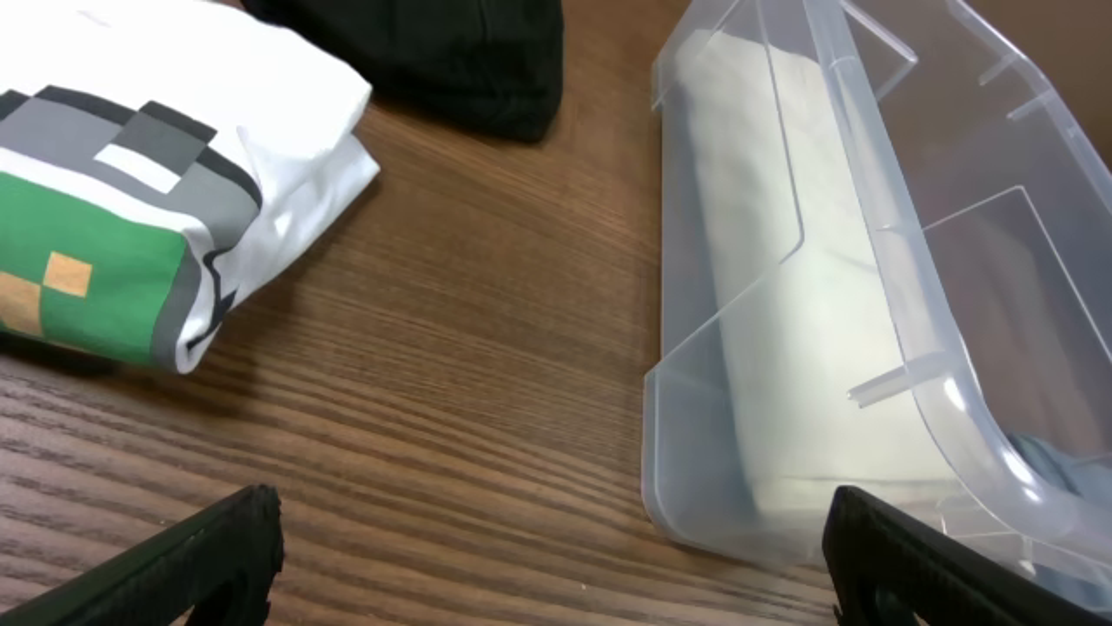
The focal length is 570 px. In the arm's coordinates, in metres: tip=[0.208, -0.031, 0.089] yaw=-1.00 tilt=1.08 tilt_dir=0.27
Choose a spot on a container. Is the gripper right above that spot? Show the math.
Container: pixel (886, 310)
Spot straight below the gripper: (389, 578)
Error right in the image ≈ 0.084 m
Error up in the image ≈ 0.054 m
Image right, in the arm's axes = (cos(yaw), sin(yaw)) = (cos(-1.00), sin(-1.00)) = (0.540, -0.841)
Image up, in the arm's axes = (-sin(yaw), cos(yaw)) = (0.841, 0.540)
Move = error right · image right + error up · image up = 0.084 · (0.540, -0.841) + 0.054 · (0.841, 0.540) = (0.091, -0.041) m
Goal = tip + move = (0.208, -0.031) + (0.091, -0.041) = (0.299, -0.072) m
Length of the move = √(0.091² + (-0.041)²) = 0.100 m
Lined up (within 0.02 m)? 0.100 ≥ 0.02, so no
